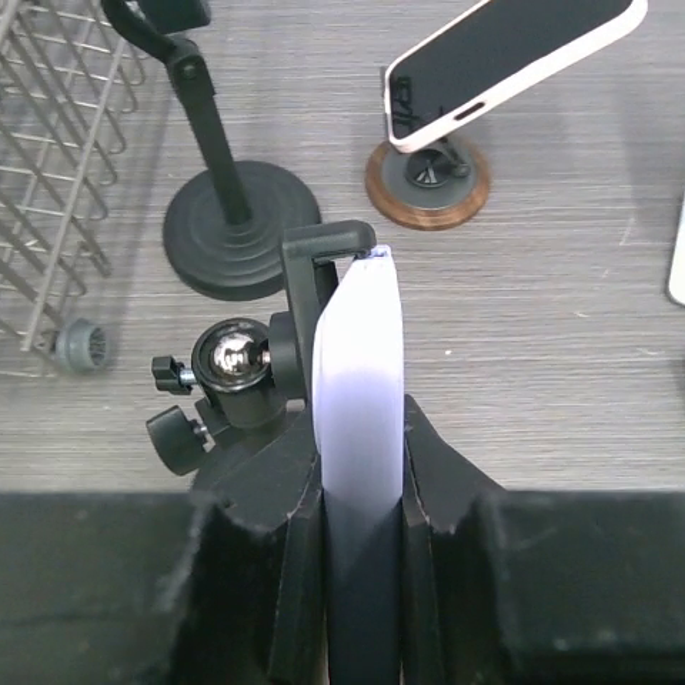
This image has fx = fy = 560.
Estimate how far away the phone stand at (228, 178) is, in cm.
33.7
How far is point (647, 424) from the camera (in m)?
0.343
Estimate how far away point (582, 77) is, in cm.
46.6
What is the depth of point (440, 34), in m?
0.344
